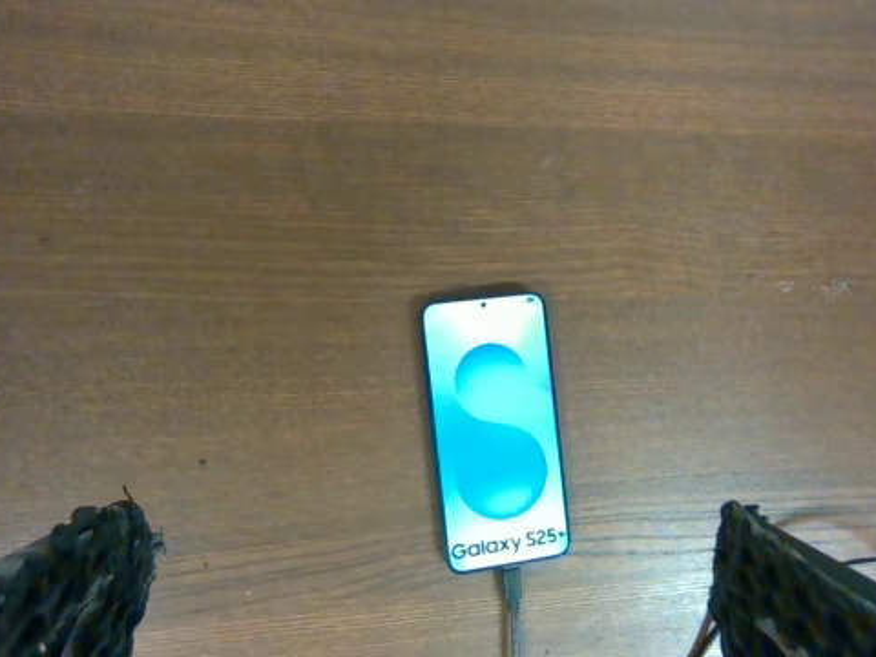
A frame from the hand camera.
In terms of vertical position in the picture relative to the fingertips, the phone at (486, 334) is further up.
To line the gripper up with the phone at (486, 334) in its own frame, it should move 2.5 cm right and 8.3 cm down.
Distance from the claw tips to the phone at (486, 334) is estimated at 25.5 cm.
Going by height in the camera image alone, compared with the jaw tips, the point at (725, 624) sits lower.
